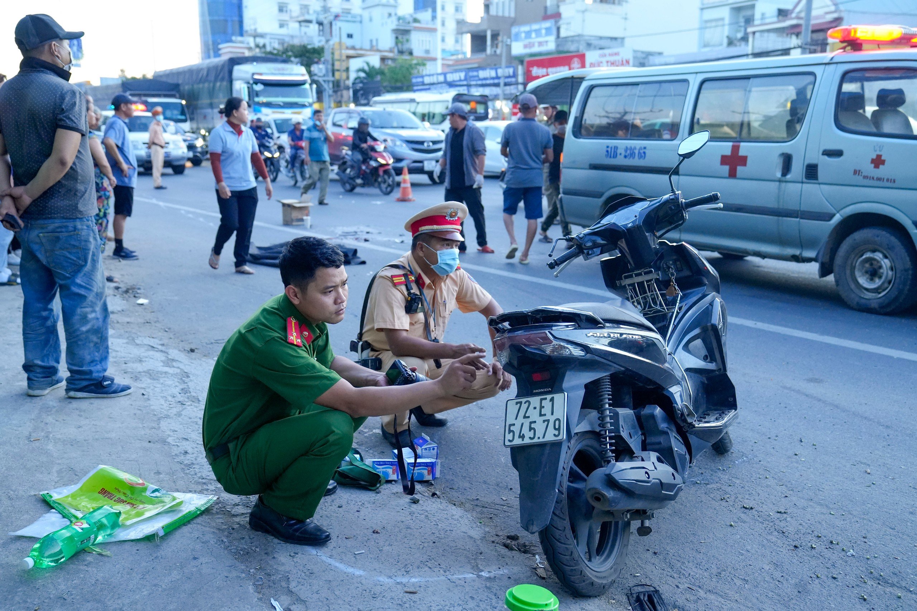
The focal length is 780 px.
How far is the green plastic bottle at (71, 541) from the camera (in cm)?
267.4
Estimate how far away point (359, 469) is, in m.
3.451
